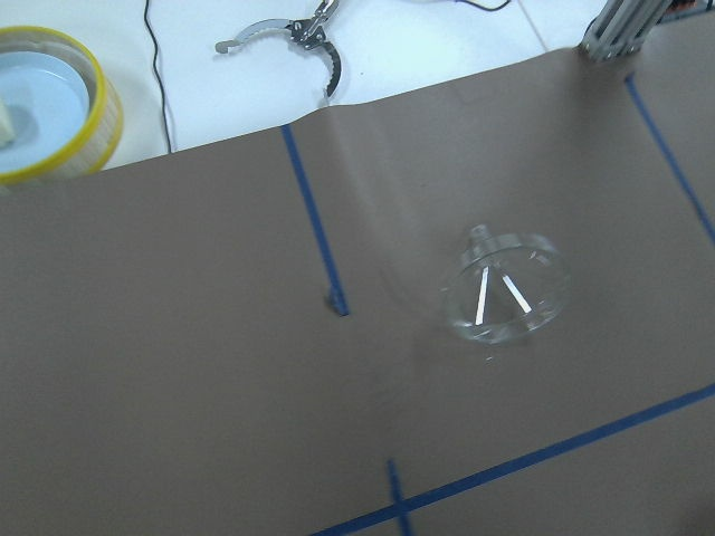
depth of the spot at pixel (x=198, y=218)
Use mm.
Its depth is about 525 millimetres.
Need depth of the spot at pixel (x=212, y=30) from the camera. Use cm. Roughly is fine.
Roughly 73 centimetres from the viewpoint.
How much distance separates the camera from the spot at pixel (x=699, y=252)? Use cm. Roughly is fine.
53 centimetres, roughly.
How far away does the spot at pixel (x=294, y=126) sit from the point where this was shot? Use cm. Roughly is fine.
It's 56 centimetres away.
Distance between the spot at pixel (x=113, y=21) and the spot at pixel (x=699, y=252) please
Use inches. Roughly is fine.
Best guess: 31 inches.
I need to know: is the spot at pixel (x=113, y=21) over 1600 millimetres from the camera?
nope
